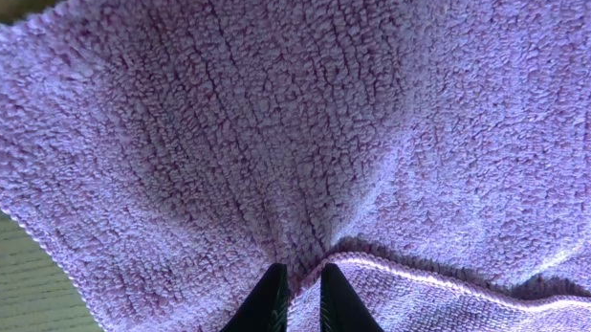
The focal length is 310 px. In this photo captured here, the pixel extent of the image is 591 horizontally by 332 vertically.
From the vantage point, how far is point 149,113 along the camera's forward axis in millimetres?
80

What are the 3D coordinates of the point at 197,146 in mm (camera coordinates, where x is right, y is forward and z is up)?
(-27, 88, 5)

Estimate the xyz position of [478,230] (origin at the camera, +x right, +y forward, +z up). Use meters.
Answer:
(0.067, 0.112, -0.024)

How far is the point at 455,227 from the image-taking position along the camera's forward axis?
0.110 m

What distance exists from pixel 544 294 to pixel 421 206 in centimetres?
7.7

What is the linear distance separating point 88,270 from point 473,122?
126 millimetres

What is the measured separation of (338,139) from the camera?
0.091m

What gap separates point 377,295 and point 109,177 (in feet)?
0.324

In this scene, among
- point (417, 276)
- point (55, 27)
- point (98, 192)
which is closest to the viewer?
point (55, 27)

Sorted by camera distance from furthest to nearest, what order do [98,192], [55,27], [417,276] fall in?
[417,276], [98,192], [55,27]

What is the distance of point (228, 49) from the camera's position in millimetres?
80

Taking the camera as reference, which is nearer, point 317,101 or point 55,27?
point 55,27

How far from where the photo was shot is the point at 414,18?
79 millimetres

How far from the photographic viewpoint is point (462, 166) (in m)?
0.100

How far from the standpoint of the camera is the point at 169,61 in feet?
0.254

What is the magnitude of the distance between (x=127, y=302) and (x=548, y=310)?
166mm

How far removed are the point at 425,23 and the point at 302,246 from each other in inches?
2.98

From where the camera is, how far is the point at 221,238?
10.1cm

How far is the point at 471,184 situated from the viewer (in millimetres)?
104

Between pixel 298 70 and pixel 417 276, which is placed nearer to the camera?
pixel 298 70

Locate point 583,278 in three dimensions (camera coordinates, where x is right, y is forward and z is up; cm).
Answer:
(12.0, 12.5, -4.7)
